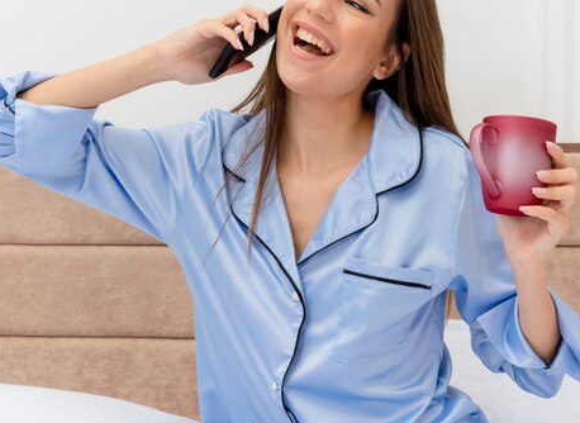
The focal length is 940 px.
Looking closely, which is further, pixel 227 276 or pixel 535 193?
pixel 227 276

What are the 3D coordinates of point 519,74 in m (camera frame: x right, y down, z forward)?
(0.50, -0.30, 2.04)

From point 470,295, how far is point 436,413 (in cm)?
20

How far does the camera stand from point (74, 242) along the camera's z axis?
6.51 feet

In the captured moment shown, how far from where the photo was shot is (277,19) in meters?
1.54

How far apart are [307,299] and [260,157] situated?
10.3 inches

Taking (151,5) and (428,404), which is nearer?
(428,404)

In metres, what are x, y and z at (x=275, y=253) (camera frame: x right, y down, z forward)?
(-0.02, 0.07, 1.49)

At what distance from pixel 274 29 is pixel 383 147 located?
26 cm

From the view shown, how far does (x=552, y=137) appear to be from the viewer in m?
1.24

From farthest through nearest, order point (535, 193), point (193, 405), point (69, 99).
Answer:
point (193, 405) → point (69, 99) → point (535, 193)

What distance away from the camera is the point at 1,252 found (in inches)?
77.9

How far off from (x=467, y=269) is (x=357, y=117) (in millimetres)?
334

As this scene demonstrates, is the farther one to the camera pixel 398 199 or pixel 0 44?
pixel 0 44

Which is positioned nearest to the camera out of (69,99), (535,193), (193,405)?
(535,193)

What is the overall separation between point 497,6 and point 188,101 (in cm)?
71

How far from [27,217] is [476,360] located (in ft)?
3.16

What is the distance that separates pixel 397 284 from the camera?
146 centimetres

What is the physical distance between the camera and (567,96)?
202 cm

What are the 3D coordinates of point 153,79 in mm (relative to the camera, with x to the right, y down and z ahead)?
(-221, -215, 1527)

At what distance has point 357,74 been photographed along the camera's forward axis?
1.53m

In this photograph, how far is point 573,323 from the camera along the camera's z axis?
57.1 inches

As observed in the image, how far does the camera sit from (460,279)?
1509mm
